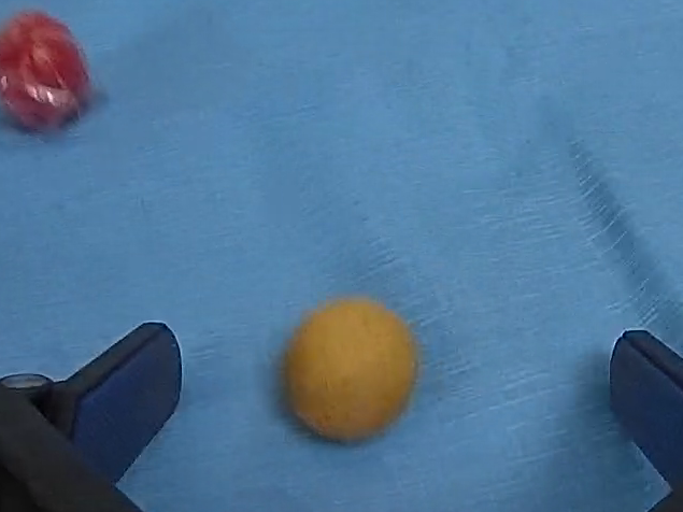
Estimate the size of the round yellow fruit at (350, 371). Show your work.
Actual size ≈ 2.7 cm
Edge pixels: (350, 298), (350, 443)
Size in pixels = 443 - 298 = 145 px
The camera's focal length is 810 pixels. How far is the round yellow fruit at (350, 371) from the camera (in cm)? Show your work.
Distance = focal length * actual size / size in pixels = 810 * 2.7 / 145 = 15.1 cm
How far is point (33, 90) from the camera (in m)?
0.205
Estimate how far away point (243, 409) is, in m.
0.148
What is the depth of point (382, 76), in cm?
22.1
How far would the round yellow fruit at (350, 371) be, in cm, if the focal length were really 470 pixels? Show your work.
Distance = focal length * actual size / size in pixels = 470 * 2.7 / 145 = 8.8 cm
